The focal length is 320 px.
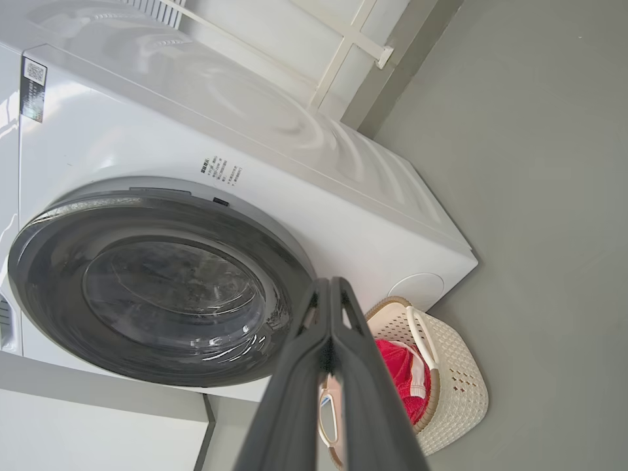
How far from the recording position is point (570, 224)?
0.445 meters

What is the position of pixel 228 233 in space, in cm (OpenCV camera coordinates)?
(-11.1, -0.2, 42.0)

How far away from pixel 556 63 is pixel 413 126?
1.343ft

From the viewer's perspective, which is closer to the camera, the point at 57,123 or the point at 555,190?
the point at 57,123

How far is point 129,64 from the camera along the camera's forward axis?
425mm

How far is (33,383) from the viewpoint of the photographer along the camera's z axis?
1260 millimetres

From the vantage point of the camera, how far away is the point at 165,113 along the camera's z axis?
38.1 centimetres

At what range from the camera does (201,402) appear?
1.567 metres

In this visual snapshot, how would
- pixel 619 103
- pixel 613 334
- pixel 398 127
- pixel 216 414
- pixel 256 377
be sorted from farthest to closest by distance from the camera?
pixel 216 414
pixel 398 127
pixel 256 377
pixel 619 103
pixel 613 334

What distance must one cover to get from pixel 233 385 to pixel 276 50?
41.79 inches

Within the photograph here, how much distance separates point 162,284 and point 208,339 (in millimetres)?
147

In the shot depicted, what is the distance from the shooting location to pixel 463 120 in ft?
2.443

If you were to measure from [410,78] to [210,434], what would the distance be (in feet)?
5.634

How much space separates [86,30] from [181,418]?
1541 millimetres

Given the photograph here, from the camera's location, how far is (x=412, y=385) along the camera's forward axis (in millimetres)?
482

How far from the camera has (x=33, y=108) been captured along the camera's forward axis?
0.357 m

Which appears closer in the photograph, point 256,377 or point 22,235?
point 22,235

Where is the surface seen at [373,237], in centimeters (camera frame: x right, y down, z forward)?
(9.1, 0.3, 49.8)

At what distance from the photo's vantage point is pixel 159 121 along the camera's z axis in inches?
14.76

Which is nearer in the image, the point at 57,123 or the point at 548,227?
the point at 57,123

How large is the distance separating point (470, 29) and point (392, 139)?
348mm

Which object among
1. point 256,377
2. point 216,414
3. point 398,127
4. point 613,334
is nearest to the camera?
point 613,334

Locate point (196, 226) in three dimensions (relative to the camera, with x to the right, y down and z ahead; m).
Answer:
(-0.149, -0.012, 0.409)
